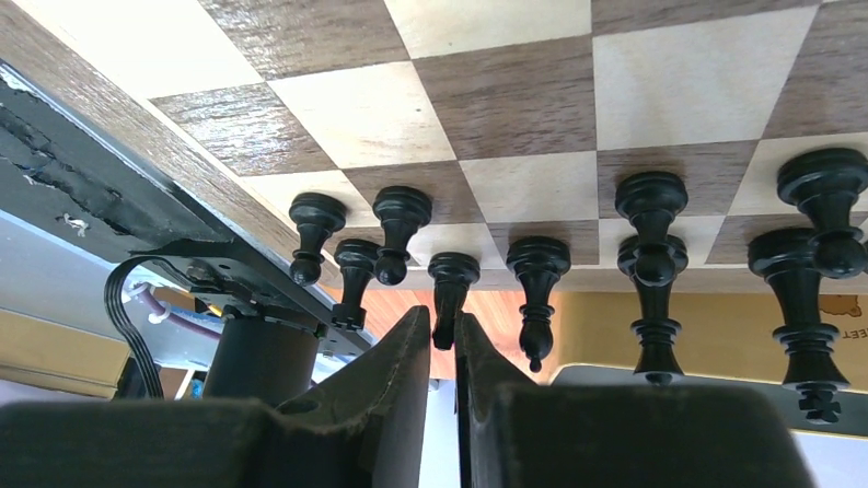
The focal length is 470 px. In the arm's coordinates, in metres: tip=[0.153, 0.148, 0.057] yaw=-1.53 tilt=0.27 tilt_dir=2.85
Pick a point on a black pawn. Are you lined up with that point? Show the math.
Black pawn: pixel (823, 179)
Spot straight below the gripper: (445, 277)
Offset right in the picture ~ 0.077 m
Offset up in the picture ~ 0.066 m
Picture right, in the arm's axes = (cos(yaw), sin(yaw)) = (cos(-1.53), sin(-1.53)) = (0.041, -0.999)
Picture up, in the arm's axes = (-sin(yaw), cos(yaw)) = (0.999, 0.041)
Move = offset right * picture right + offset up * picture up = 0.077 * (0.041, -0.999) + 0.066 * (0.999, 0.041) = (0.069, -0.074) m
New position = tip + move = (0.153, 0.148) + (0.069, -0.074) = (0.222, 0.074) m
Length of the move = sqrt(0.069**2 + (-0.074)**2) = 0.101 m
Lined up (within 0.02 m)? 0.101 >= 0.02, so no
